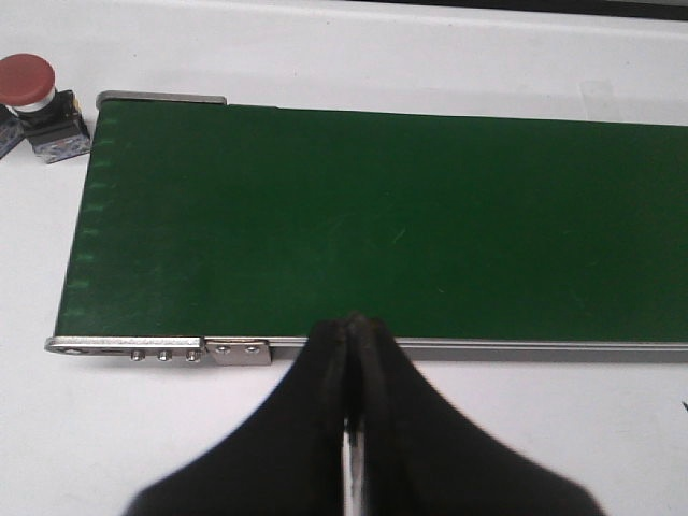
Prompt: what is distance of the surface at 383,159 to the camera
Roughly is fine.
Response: 13 inches.

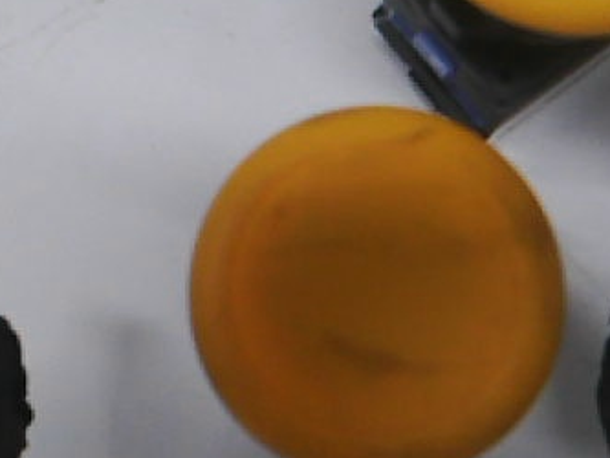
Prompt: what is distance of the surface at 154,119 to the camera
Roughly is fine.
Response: 7 inches.

